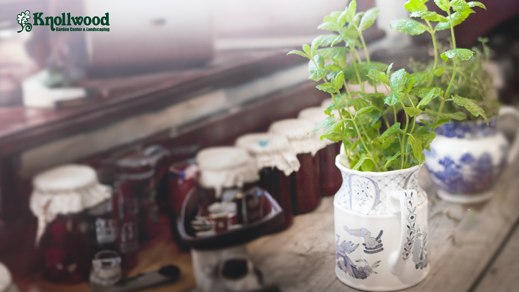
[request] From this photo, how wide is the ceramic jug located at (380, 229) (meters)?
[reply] 0.103m
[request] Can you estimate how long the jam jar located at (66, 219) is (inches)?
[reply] 5.1in
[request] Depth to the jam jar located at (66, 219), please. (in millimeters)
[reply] 683mm
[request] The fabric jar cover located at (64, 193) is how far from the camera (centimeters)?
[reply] 67.3cm
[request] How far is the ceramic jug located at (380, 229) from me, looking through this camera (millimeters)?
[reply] 685mm
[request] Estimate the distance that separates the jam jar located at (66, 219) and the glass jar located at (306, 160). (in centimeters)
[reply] 29.8cm
